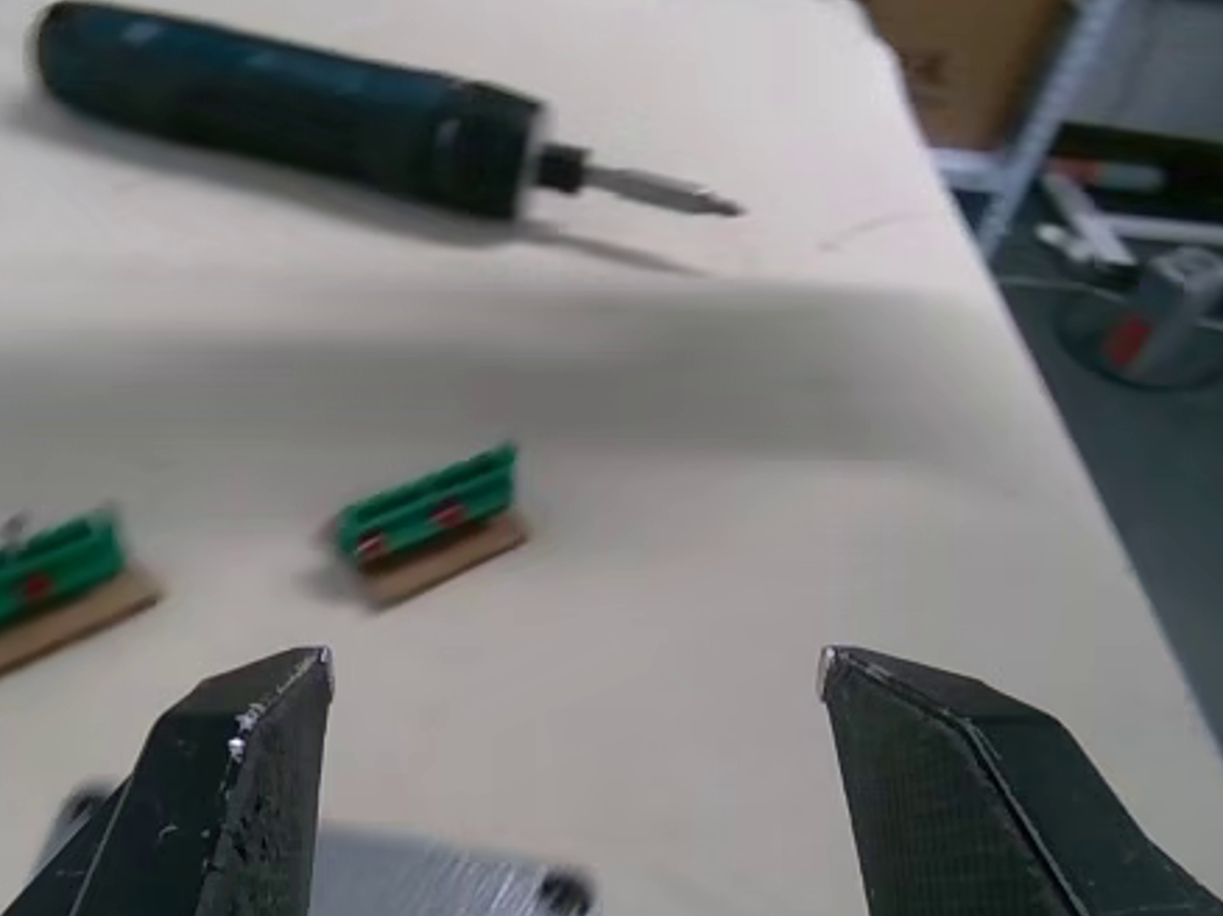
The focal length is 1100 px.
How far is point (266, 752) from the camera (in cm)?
7.6
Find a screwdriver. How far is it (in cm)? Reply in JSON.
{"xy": [459, 146], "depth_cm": 32.8}
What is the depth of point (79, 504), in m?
0.261
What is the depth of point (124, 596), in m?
0.242
